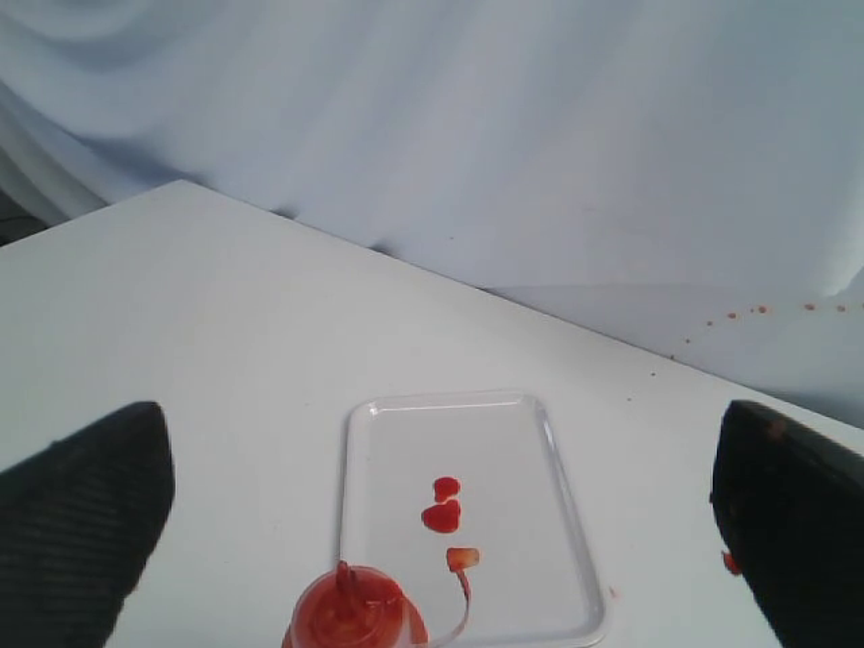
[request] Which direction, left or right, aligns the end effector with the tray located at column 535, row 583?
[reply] right
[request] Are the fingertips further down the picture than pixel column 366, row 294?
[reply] yes
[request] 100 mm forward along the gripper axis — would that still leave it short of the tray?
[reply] yes
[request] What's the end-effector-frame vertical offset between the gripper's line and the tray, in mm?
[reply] down: 305 mm
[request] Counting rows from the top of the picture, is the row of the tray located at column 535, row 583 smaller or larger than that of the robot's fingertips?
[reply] larger
